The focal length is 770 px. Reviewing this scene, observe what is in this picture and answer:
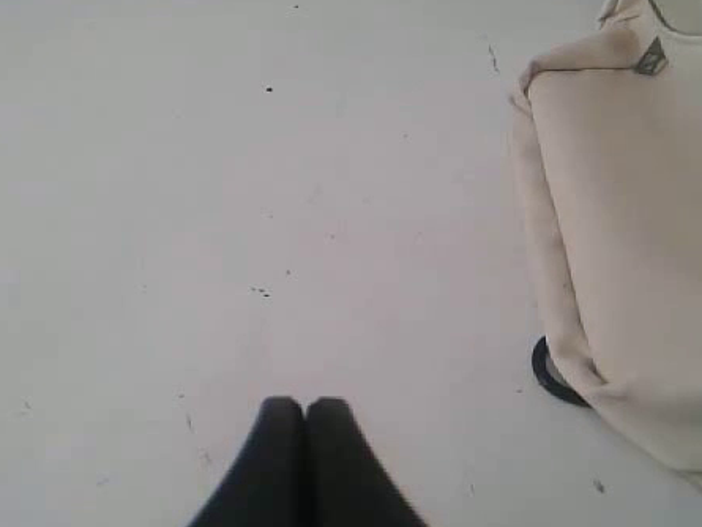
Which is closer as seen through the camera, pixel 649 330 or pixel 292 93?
pixel 649 330

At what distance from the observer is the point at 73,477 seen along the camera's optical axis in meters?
0.268

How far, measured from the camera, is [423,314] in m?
0.326

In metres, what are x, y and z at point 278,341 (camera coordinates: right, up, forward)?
(-0.029, -0.032, 0.314)

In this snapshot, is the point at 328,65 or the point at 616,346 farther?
the point at 328,65

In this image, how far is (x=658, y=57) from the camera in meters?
0.399

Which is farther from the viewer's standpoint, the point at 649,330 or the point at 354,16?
the point at 354,16

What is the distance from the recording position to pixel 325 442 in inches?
3.95

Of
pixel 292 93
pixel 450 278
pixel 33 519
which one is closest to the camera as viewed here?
pixel 33 519

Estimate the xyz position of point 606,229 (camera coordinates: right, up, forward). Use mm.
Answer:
(100, 13, 315)

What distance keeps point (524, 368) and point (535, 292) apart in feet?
0.139

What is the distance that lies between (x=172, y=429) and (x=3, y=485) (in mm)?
60

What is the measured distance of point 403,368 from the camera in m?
0.305

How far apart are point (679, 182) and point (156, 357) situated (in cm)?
22.0

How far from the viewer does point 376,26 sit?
1.669 ft

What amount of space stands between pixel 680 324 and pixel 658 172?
0.300 ft

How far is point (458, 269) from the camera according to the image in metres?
0.346

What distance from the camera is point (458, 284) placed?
33.9 cm

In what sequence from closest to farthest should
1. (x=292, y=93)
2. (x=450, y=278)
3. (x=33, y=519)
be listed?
(x=33, y=519) → (x=450, y=278) → (x=292, y=93)

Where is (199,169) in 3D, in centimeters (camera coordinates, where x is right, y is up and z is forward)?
(-7.9, 4.9, 39.8)

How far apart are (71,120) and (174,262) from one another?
140mm

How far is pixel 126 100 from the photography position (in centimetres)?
44.6

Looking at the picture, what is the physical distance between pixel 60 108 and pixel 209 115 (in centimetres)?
8.8
